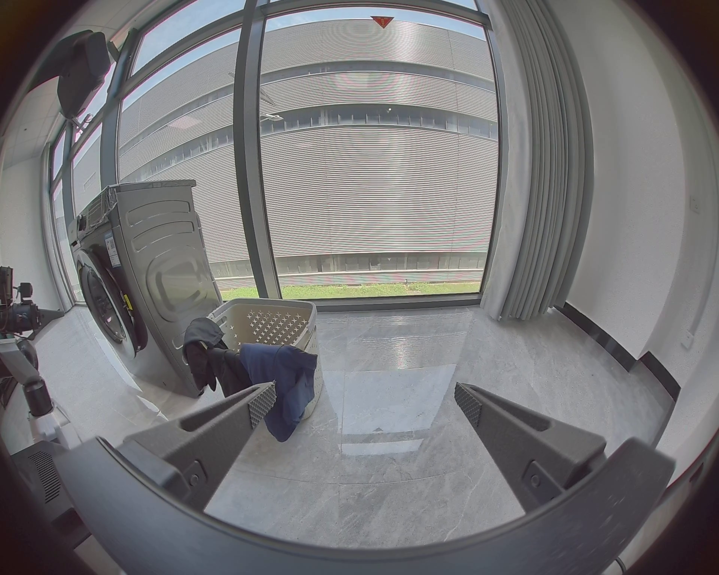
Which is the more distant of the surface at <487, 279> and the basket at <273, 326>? The surface at <487, 279>.
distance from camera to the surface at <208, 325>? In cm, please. 52.5 centimeters.
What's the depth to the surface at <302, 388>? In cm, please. 45.7 centimeters.
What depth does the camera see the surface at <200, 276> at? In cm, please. 69.5 centimeters.
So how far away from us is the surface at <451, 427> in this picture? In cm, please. 53.9 centimeters.
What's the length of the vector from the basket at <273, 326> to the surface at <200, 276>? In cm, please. 40.5 centimeters.
